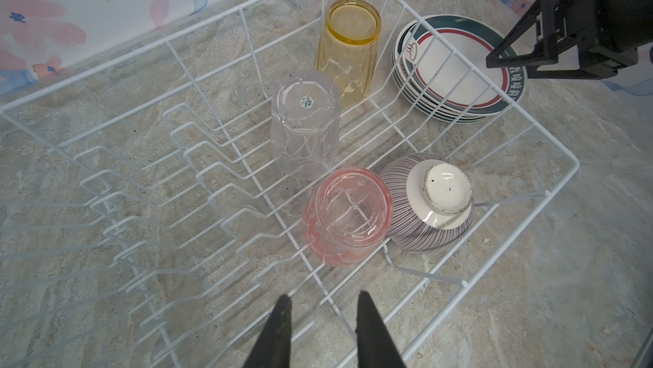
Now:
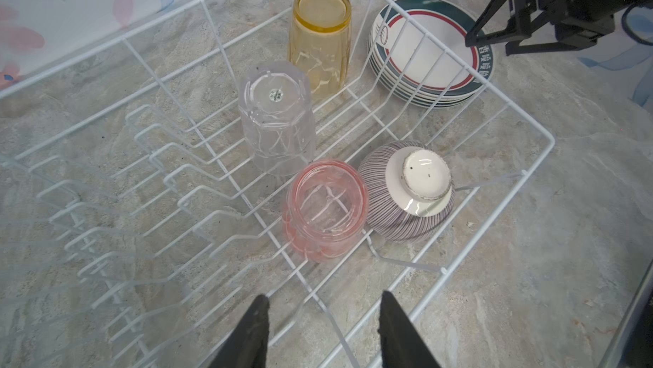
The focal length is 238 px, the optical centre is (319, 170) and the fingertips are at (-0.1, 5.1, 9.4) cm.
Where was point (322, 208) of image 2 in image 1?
[342, 214]
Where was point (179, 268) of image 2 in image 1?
[201, 261]
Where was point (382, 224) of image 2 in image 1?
[400, 233]
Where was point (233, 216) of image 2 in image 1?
[254, 215]
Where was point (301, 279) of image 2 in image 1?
[317, 281]
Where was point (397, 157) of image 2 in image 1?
[418, 169]
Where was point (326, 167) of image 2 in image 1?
[354, 174]
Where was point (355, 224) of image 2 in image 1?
[379, 232]
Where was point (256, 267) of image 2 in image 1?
[274, 266]
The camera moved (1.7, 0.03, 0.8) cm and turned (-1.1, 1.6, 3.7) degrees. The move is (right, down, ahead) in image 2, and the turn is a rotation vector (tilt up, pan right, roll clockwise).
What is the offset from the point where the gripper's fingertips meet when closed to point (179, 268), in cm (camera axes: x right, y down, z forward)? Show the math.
In image 1: (201, 261)
Lens distortion: small
With the camera's turn undone = (201, 261) rotated by (1.1, -1.6, -3.7) degrees = (200, 265)
Parallax in x = 200 − 179 = 21 px
Pixels from centre = 200 − 319 = -119 px
Depth = (focal length × move right − pixels from centre × move ahead) ÷ parallax = (238 × 1.7 − (-119) × 0.8) ÷ 21 = (404.6 − (-95.2)) ÷ 21 = 499.8 ÷ 21 = 23.8 cm
Right of the camera ≈ -14.1 cm
Down from the camera ≈ 9.1 cm
From the fingertips = (right, down, depth) − fingertips = (-14.1, 9.1, 23.8) − (-0.1, 5.1, 9.4) = (-14.0, 4.0, 14.4) cm
Between the fingers? no
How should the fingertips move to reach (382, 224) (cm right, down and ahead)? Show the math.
In image 1: (400, 233)
Lens distortion: small
With the camera's turn undone = (400, 233) rotated by (1.1, -1.6, -3.7) degrees = (396, 223)
Parallax in x = 396 − 382 = 14 px
Pixels from centre = 396 − 319 = 77 px
Depth = (focal length × move right − pixels from centre × move ahead) ÷ parallax = (238 × 1.7 − 77 × 0.8) ÷ 14 = (404.6 − 61.6) ÷ 14 = 343 ÷ 14 = 24.5 cm
Right of the camera ≈ 6.5 cm
Down from the camera ≈ 5.2 cm
From the fingertips = (right, down, depth) − fingertips = (6.5, 5.2, 24.5) − (-0.1, 5.1, 9.4) = (6.6, 0.1, 15.1) cm
Between the fingers? no
